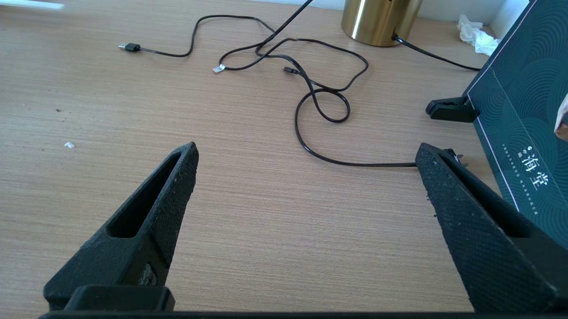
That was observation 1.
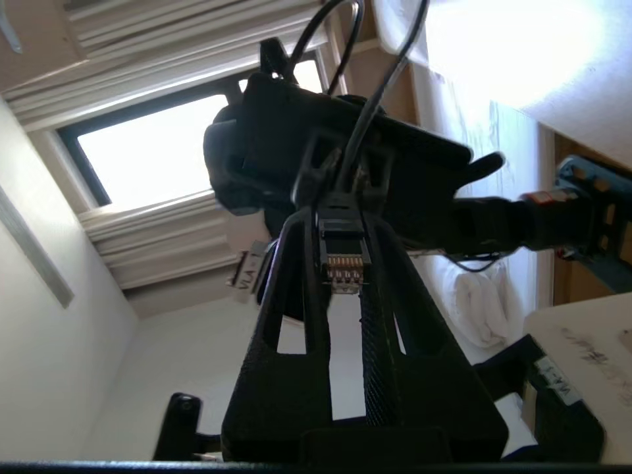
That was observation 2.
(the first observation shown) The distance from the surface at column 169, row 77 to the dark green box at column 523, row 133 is 17.2 inches.
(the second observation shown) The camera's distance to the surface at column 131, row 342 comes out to 132.0 inches.
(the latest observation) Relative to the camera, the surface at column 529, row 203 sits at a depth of 23.0 inches.
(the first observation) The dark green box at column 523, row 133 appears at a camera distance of 11.8 inches.
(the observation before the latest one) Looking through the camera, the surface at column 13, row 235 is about 10.2 inches away.
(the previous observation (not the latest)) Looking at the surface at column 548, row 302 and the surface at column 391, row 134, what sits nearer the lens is the surface at column 548, row 302.
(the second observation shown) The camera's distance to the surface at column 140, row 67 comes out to 101.3 inches.
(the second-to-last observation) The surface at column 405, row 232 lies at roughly 11.3 inches from the camera.
